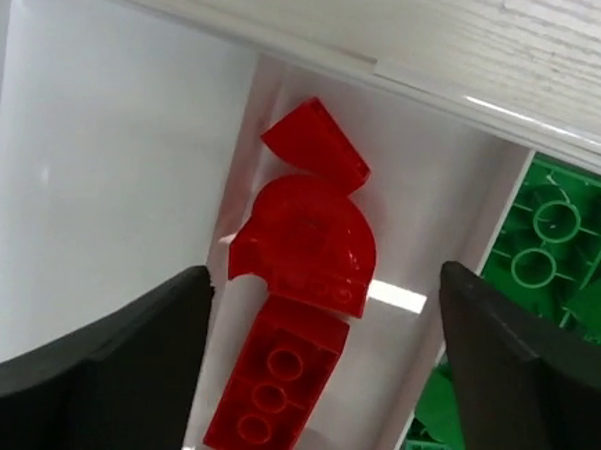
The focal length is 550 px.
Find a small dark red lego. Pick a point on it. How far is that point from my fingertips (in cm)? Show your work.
Where the fingertips would meet: pixel (324, 276), depth ≈ 14.9 cm
Small dark red lego: pixel (293, 347), depth ≈ 18.8 cm
Forward = object depth − fingertip depth = 18.8 − 14.9 = 3.9 cm
Right of the fingertips ≈ -1.2 cm
Down from the fingertips ≈ 3.0 cm
Total distance = √(forward² + right² + down²) = √(3.9² + (-1.2)² + 3.0²) = 5.1 cm
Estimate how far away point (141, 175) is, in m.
0.202
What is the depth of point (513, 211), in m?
0.163
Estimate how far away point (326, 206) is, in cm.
17.7
